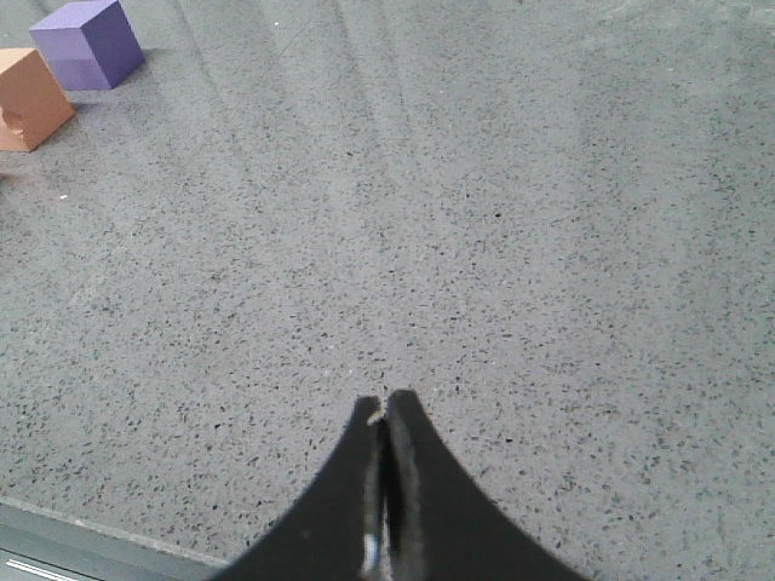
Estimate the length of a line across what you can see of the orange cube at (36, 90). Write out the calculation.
True span ≈ 7.7 cm
Endpoints: (36, 51), (36, 147)
Span in pixels = 147 - 51 = 96 px
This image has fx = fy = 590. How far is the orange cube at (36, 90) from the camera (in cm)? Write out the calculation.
Distance from the camera = focal length * true span / span in pixels = 590 * 7.7 / 96 = 47.3 cm
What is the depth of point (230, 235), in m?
0.375
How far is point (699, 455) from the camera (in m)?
0.230
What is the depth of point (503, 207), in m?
0.351
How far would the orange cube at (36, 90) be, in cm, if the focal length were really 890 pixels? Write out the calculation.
Distance from the camera = focal length * true span / span in pixels = 890 * 7.7 / 96 = 71.4 cm
